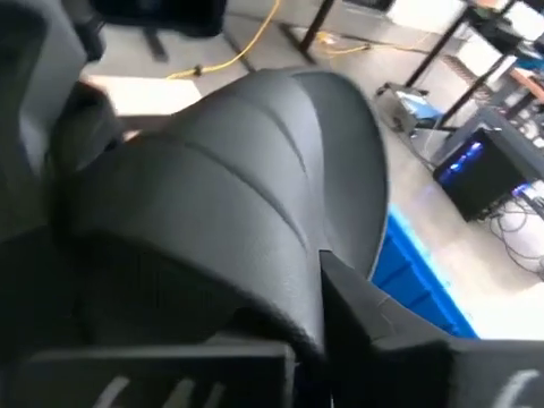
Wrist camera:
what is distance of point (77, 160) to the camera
91 mm.

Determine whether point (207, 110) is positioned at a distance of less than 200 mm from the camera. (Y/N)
Y.

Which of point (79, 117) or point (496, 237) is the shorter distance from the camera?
Point (79, 117).

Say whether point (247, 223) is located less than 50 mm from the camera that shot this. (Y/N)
N.

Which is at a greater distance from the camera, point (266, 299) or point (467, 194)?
Point (467, 194).

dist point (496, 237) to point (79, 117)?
3142 mm.

